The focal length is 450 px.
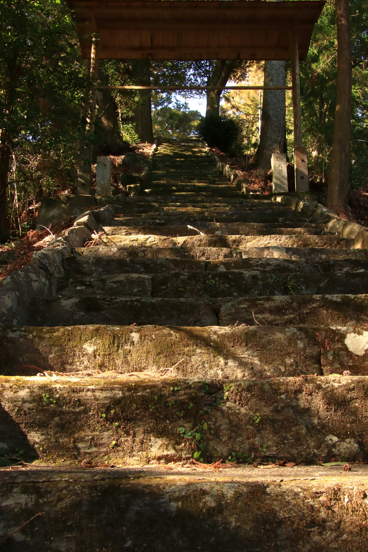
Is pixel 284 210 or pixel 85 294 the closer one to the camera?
pixel 85 294

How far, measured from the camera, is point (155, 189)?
376 inches

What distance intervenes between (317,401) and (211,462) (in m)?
0.57

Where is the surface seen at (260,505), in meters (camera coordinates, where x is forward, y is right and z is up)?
(1.55, 0.26, -0.79)

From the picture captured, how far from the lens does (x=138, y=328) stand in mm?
2545

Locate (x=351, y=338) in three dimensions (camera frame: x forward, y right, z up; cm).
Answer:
(255, 96, -36)

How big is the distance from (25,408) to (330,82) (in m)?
14.9

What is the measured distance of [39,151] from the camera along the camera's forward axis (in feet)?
19.9

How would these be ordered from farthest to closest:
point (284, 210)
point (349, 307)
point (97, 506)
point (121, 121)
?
point (121, 121)
point (284, 210)
point (349, 307)
point (97, 506)

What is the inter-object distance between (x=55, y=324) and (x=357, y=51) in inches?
644

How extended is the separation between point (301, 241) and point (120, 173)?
19.3ft

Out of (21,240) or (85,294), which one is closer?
(85,294)

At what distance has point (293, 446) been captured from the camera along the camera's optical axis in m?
2.04

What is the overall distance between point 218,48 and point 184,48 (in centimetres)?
65

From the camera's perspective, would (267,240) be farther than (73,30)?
No

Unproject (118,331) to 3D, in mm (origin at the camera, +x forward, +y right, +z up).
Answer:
(2525, -367, -313)

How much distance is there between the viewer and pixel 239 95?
1624 inches

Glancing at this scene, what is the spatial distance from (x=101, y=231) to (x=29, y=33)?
8.18 ft

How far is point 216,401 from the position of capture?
2136 millimetres

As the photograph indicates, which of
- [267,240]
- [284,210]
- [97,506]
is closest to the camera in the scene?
[97,506]

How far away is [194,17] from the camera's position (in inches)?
297

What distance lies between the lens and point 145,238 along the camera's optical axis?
4.61 m

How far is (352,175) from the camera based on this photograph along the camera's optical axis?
13409 millimetres
